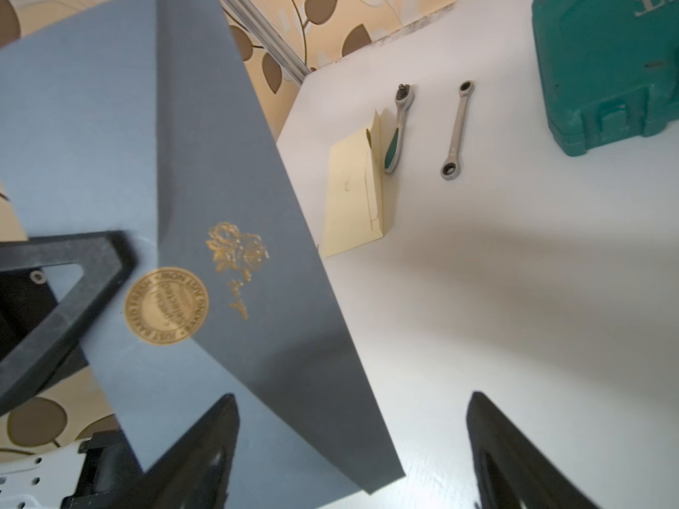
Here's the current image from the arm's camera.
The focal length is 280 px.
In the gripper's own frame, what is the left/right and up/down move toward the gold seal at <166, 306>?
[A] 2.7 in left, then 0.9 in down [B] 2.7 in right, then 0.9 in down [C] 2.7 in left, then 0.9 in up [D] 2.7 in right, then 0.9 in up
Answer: C
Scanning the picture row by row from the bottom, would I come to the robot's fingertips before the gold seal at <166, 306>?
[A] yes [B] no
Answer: A
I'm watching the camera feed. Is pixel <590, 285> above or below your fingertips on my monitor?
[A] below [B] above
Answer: B
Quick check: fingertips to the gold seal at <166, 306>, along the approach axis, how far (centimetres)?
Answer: 2.4 cm.
